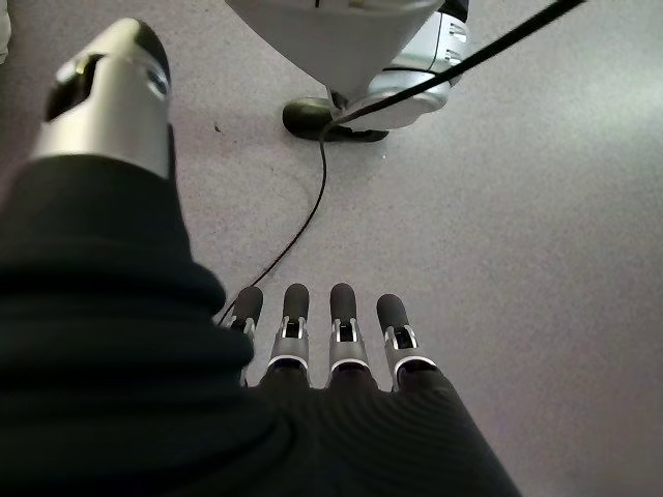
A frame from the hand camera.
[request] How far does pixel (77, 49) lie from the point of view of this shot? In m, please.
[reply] 0.651
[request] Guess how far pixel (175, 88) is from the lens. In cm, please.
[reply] 62.0
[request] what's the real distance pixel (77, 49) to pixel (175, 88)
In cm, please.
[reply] 23.6
